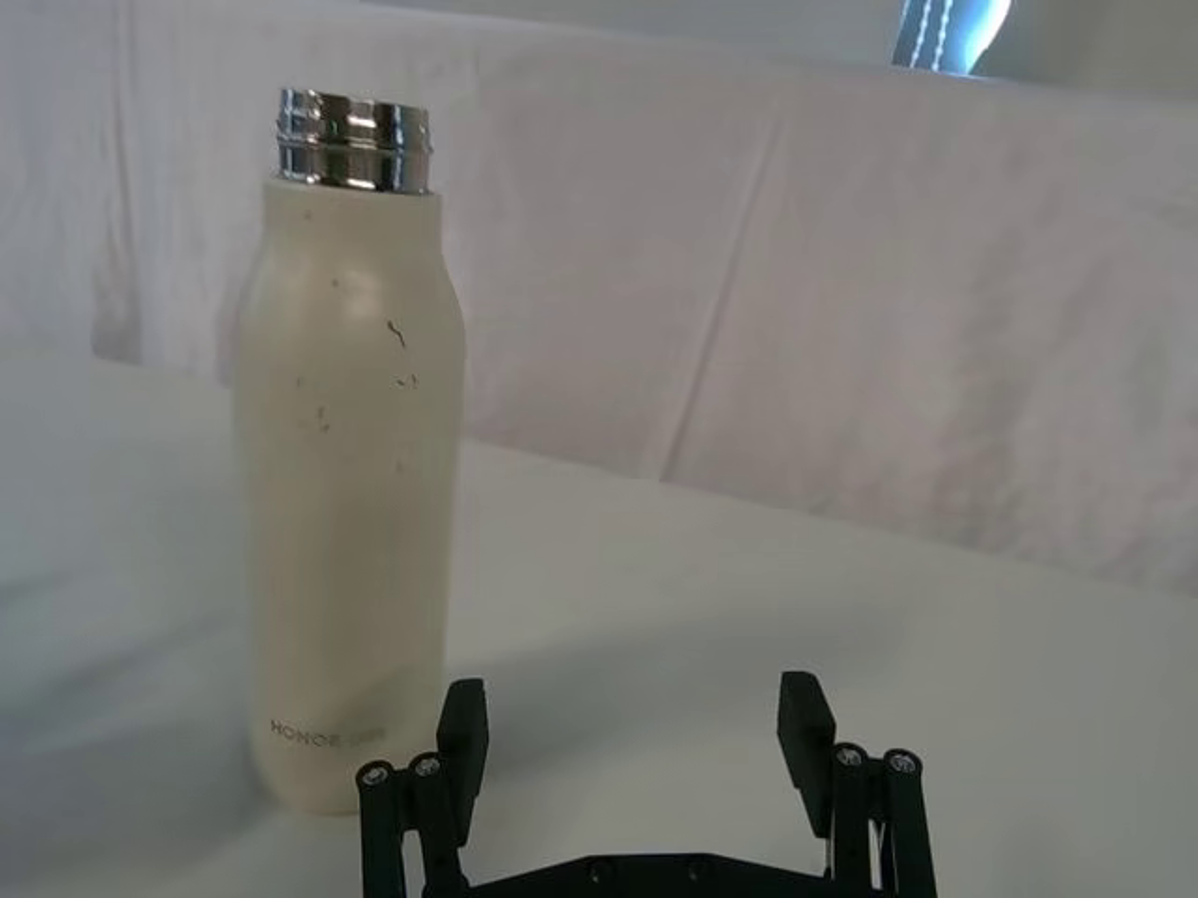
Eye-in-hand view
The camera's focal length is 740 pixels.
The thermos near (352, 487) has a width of 6.2 centimetres.
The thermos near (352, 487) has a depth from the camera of 20.7 centimetres.
